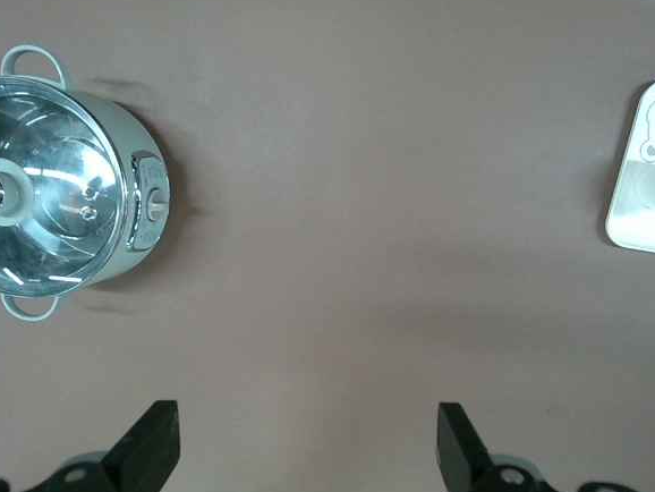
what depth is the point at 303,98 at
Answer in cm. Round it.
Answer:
roughly 59 centimeters
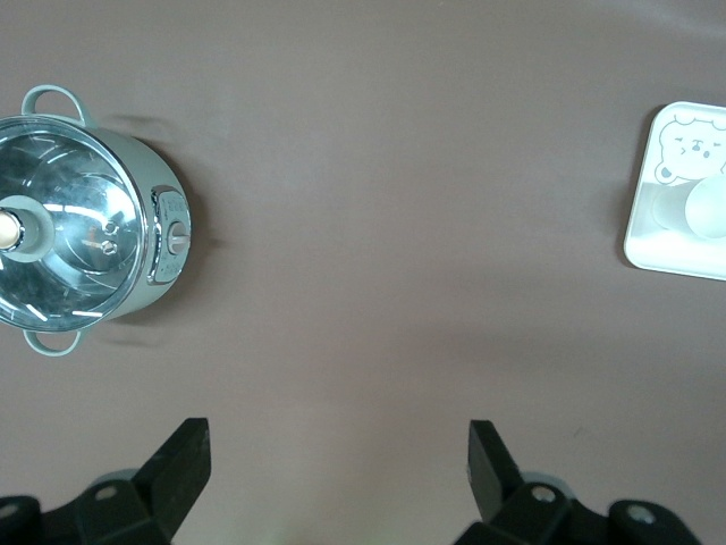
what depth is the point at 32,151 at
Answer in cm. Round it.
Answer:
roughly 50 centimeters
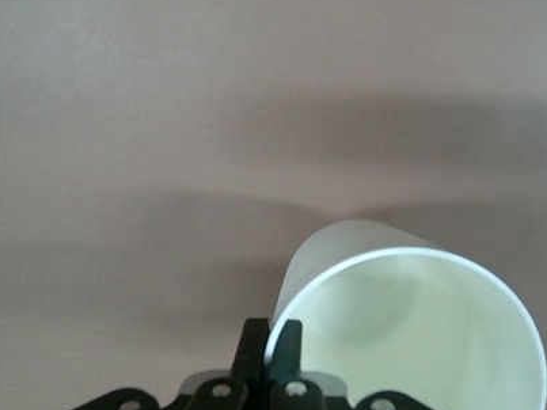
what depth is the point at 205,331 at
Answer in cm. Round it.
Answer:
roughly 26 centimeters
